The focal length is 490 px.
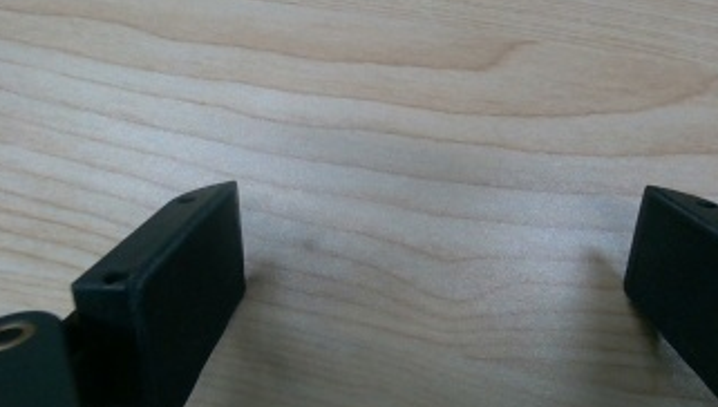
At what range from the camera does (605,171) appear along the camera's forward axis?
0.436ft

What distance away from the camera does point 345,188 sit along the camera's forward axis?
0.444 ft

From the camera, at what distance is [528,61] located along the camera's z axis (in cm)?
14.7

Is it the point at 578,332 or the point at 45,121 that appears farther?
the point at 45,121

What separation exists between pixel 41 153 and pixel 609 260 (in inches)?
6.35

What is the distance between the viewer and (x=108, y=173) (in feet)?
0.462

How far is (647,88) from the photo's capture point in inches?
5.56

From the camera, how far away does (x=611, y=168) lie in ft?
0.437

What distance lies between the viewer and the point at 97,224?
0.136 m

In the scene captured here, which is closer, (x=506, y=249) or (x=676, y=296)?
(x=676, y=296)

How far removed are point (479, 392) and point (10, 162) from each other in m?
0.143

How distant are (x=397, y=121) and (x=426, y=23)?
0.037m

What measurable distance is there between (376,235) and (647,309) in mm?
65

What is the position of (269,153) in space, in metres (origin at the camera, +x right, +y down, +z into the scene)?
(-0.025, -0.014, 0.140)

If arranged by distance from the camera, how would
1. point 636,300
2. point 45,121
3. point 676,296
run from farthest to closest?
1. point 45,121
2. point 636,300
3. point 676,296

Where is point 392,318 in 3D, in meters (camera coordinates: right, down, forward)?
(0.009, 0.029, 0.123)

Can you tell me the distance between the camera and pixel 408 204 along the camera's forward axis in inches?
5.23

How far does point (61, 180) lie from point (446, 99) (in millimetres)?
112

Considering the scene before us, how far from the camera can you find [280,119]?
0.472ft

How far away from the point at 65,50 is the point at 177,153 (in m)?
0.054

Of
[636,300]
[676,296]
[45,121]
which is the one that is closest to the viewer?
[676,296]

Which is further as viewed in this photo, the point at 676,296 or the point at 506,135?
the point at 506,135

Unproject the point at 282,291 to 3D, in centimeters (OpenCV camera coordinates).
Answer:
(-1.9, 2.3, 12.7)
